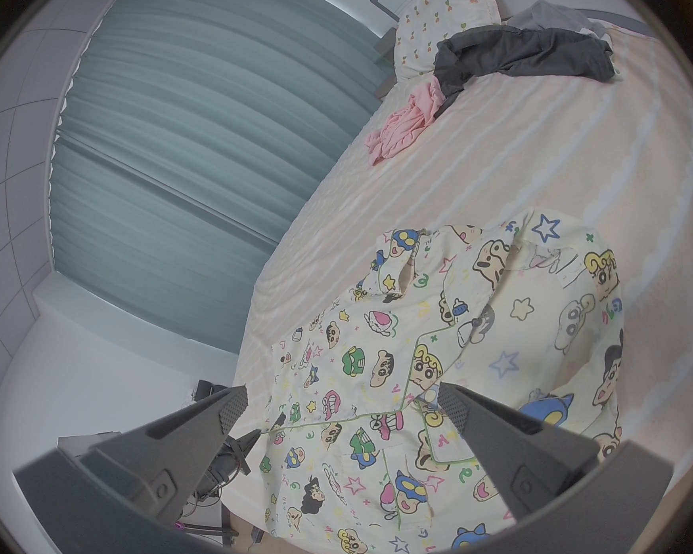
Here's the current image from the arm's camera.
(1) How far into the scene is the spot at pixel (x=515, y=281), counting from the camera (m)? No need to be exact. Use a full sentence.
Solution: From the viewpoint of this photo, the spot at pixel (x=515, y=281) is 0.17 m away.
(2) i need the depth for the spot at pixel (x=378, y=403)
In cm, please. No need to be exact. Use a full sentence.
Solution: From the lens, the spot at pixel (x=378, y=403) is about 23 cm away.
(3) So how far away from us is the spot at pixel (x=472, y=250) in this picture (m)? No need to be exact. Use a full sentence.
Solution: The camera is separated from the spot at pixel (x=472, y=250) by 0.20 m.
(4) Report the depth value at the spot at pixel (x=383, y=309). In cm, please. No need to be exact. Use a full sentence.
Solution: The camera sees the spot at pixel (x=383, y=309) at a depth of 30 cm.
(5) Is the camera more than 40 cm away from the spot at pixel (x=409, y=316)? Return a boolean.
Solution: False
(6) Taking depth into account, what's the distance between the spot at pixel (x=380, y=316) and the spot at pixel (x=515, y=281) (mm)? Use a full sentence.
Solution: The direct distance between the spot at pixel (x=380, y=316) and the spot at pixel (x=515, y=281) works out to 187 mm.
